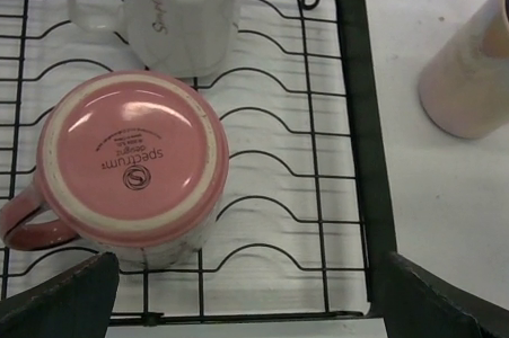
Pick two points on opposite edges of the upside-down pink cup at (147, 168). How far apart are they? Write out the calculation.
Physical span ≈ 8.3 cm
Edges: (37, 153), (226, 180)
Apparent span = √((226 - 37)² + (180 - 153)²) = 191 px
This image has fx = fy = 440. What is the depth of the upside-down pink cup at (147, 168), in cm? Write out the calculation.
Depth = focal length · physical span / apparent span = 440 · 8.3 / 191 = 19.1 cm
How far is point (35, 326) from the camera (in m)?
0.10
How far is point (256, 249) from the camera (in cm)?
33.7
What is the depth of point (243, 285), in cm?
33.0
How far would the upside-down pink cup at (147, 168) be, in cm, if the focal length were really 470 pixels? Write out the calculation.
Depth = focal length · physical span / apparent span = 470 · 8.3 / 191 = 20.4 cm
